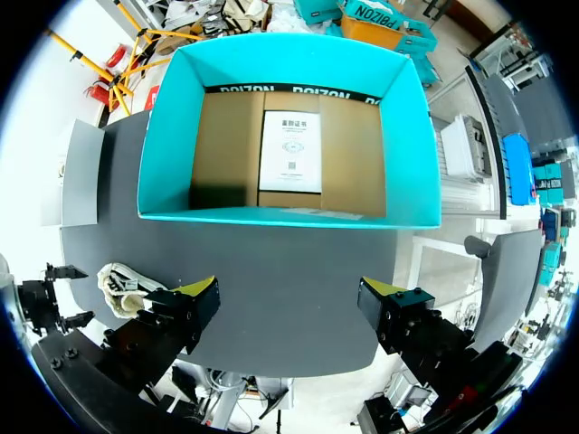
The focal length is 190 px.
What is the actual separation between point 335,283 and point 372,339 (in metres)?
0.20

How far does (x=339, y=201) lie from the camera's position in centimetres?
34.5

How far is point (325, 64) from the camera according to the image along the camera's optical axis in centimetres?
25.1

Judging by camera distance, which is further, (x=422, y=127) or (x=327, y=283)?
(x=327, y=283)

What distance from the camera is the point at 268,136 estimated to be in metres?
0.34

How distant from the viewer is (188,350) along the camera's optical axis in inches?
2.48

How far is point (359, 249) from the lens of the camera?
350 millimetres

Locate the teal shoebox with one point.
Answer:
(270, 215)

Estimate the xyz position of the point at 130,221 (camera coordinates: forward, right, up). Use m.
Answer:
(0.347, -0.386, -0.019)

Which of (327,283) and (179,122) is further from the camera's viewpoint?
(327,283)

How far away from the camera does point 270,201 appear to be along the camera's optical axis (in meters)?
0.35

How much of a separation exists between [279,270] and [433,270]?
1377 millimetres

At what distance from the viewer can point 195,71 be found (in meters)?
0.26

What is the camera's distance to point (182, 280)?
0.35 metres

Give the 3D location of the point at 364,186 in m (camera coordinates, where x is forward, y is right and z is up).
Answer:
(0.343, 0.143, 0.052)

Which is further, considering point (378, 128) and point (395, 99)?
point (378, 128)

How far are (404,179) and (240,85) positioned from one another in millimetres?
359

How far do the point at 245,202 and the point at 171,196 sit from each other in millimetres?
136
